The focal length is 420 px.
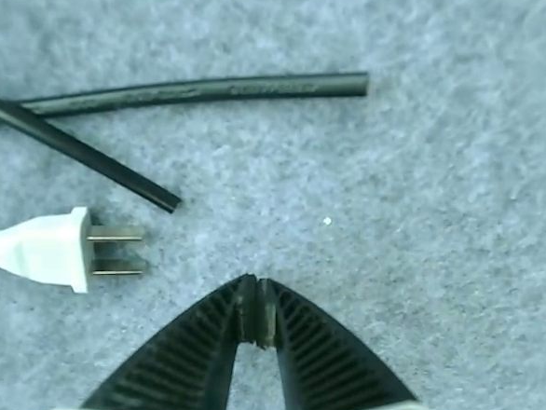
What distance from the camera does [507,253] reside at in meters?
0.125

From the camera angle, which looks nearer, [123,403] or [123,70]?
[123,403]

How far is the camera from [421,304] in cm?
13.3

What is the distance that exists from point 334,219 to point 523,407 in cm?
11.3

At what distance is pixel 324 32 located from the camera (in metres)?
0.097

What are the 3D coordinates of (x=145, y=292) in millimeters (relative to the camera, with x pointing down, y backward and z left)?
(28, -136, 41)

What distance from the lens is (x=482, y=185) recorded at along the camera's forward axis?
0.114 meters

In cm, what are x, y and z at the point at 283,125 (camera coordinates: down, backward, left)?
(-2.0, -10.7, -0.3)

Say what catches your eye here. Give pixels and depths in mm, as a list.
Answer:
- loose white two-prong plug [60,249]: 115 mm

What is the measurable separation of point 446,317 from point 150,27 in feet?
0.397

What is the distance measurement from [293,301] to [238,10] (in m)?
0.073

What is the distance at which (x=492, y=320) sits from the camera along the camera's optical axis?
5.37 inches

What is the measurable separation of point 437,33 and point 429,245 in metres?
0.059

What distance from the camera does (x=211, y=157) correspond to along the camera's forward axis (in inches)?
4.44

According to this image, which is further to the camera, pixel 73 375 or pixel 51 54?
pixel 73 375

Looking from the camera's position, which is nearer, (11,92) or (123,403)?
(123,403)

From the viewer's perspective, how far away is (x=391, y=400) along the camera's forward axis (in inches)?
3.17

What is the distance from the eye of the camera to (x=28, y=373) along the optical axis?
0.511 ft
